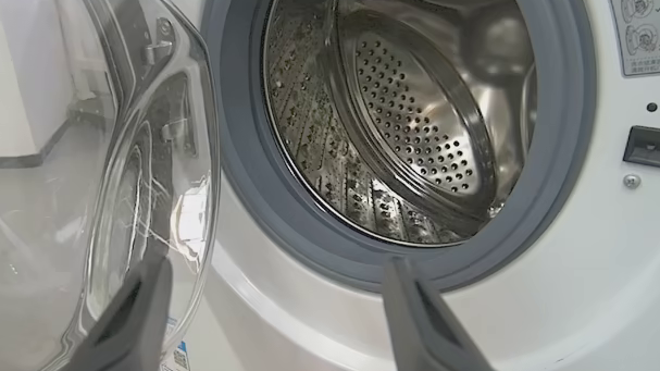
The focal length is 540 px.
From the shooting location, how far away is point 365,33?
74.4 cm

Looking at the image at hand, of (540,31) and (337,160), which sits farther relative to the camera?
(337,160)

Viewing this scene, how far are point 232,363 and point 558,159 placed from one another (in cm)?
41.7

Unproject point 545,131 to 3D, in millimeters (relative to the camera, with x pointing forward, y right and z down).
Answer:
(344, 128, -33)

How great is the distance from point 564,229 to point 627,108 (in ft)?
0.280

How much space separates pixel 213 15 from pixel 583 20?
0.932 feet

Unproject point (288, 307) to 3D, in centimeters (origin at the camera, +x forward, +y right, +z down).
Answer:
(53.9, -4.3, 12.2)

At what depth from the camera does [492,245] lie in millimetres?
392

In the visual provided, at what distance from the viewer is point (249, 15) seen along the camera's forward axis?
481mm

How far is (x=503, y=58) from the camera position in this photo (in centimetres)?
69.6

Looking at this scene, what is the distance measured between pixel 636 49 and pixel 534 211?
0.112 meters

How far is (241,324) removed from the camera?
0.564 metres

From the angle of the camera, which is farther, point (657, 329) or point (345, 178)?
point (345, 178)

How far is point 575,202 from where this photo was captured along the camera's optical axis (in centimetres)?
35.6

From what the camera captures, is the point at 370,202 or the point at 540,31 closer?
the point at 540,31

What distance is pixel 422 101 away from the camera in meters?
0.757

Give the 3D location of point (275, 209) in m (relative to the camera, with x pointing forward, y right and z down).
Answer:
(0.516, -0.054, 0.023)

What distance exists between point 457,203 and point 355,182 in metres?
0.149

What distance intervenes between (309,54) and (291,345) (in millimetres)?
391

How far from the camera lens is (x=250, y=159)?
52.3cm

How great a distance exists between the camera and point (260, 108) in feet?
1.784
